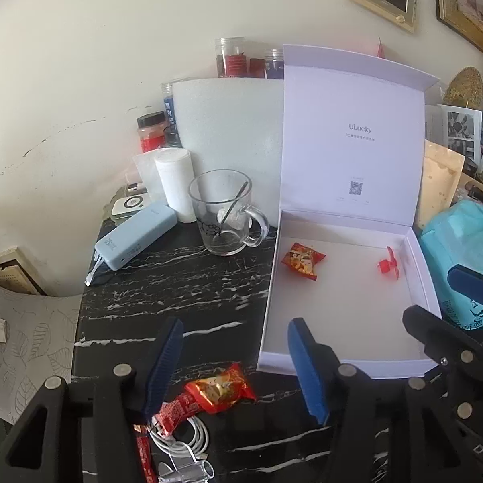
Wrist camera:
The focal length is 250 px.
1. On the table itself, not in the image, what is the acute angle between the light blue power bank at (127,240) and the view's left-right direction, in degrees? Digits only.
51
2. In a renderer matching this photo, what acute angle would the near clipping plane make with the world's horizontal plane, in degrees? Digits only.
45
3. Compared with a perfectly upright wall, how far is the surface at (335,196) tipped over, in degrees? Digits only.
22
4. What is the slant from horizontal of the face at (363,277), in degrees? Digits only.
1
